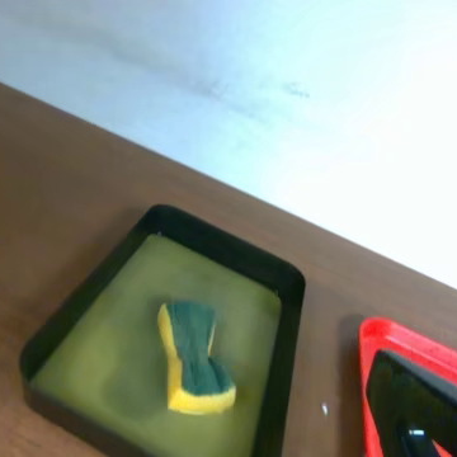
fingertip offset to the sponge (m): right: 0.02; down: 0.17; forward: 0.16
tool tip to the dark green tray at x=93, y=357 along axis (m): 0.18
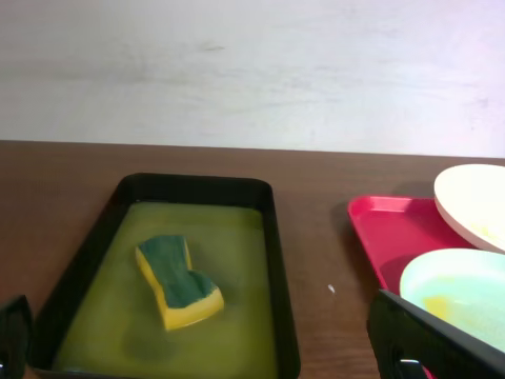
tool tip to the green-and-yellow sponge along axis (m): 0.15
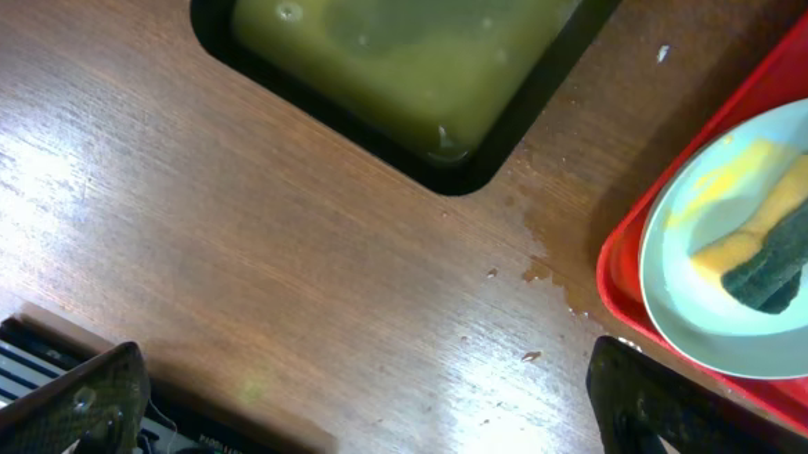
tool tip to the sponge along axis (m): 0.17
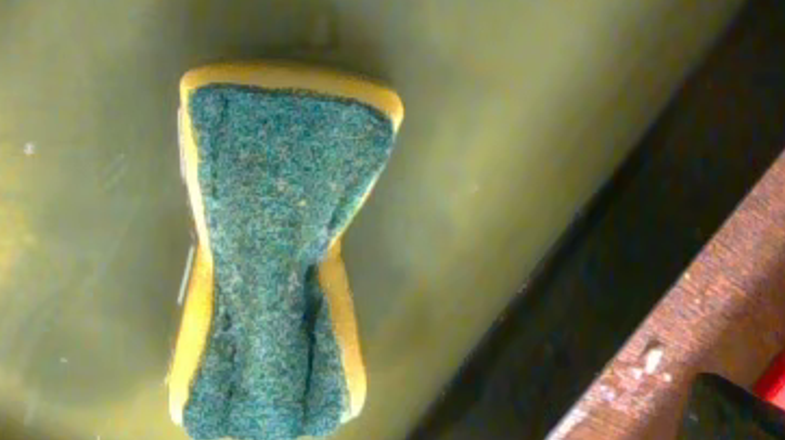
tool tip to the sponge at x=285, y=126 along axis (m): 0.08
